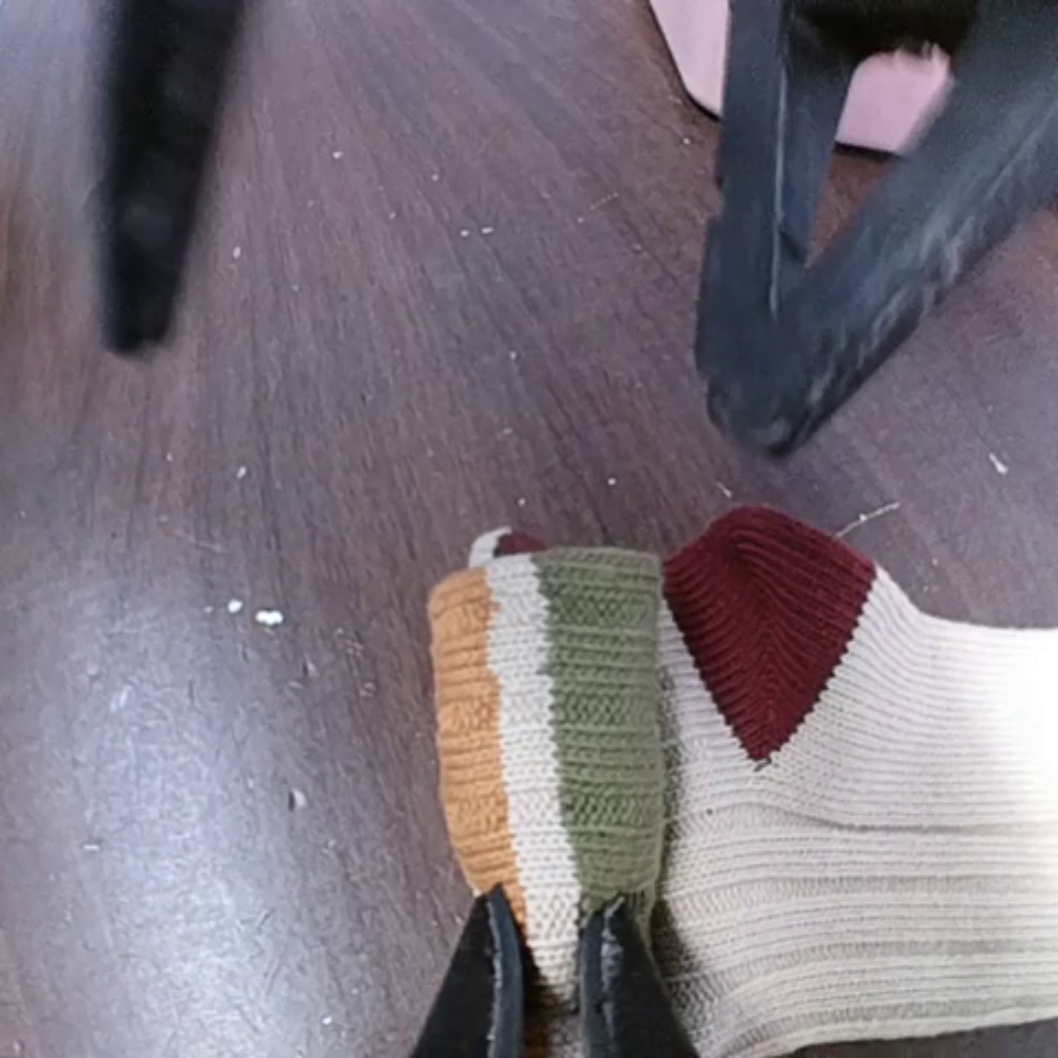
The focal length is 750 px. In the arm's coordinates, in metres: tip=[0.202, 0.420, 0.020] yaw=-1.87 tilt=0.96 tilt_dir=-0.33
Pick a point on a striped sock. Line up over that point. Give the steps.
Striped sock: pixel (940, 825)
Where the gripper would land: (554, 924)
Offset right in the image ≈ 0.068 m
Offset up in the image ≈ 0.010 m
Image right, in the arm's axes = (cos(yaw), sin(yaw)) = (cos(-1.87), sin(-1.87)) = (-0.295, -0.956)
Image up, in the arm's axes = (-sin(yaw), cos(yaw)) = (0.956, -0.295)
Move = offset right · image right + offset up · image up = 0.068 · (-0.295, -0.956) + 0.010 · (0.956, -0.295) = (-0.011, -0.068) m
New position = tip + move = (0.202, 0.420) + (-0.011, -0.068) = (0.191, 0.352) m
Distance to move = √((-0.011)² + (-0.068)²) = 0.069 m
Lined up before moving (within 0.02 m)? 0.069 ≥ 0.02, so no
